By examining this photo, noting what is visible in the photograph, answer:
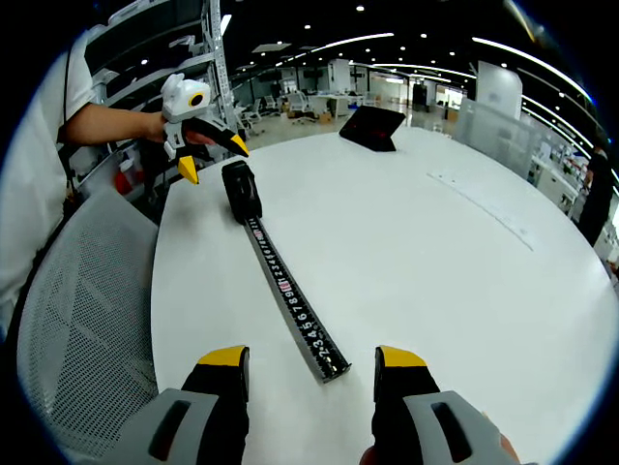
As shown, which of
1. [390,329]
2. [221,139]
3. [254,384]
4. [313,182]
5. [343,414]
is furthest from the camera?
[313,182]

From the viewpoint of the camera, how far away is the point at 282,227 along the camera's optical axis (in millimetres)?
286

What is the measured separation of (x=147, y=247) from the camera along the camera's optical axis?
29.3 centimetres

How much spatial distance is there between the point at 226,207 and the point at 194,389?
328 millimetres

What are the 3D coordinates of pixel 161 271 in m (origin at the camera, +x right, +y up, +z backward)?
(-0.221, -0.038, -0.241)

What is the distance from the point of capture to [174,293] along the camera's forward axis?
0.701 feet

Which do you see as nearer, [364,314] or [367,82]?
[364,314]

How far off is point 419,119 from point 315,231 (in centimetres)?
482.3

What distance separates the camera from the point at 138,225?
293mm

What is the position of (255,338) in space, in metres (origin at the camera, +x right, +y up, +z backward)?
(-0.053, -0.087, -0.174)

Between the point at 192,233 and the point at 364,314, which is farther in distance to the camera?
the point at 192,233

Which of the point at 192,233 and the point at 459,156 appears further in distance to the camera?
the point at 459,156

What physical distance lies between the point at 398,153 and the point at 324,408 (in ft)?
1.840

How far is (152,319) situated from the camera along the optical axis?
18.5 cm

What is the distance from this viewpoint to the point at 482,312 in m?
0.163

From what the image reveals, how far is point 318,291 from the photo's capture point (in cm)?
20.9

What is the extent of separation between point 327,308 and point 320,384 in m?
0.074

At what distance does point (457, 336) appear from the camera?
0.499 feet

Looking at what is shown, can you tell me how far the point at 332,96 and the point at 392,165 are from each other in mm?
4164

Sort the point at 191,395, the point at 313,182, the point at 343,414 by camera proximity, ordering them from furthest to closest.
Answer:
1. the point at 313,182
2. the point at 343,414
3. the point at 191,395

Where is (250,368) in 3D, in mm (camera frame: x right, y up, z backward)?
(-55, -109, -153)

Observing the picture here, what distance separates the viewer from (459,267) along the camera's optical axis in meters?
0.210

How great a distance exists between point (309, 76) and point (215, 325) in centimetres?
631.2
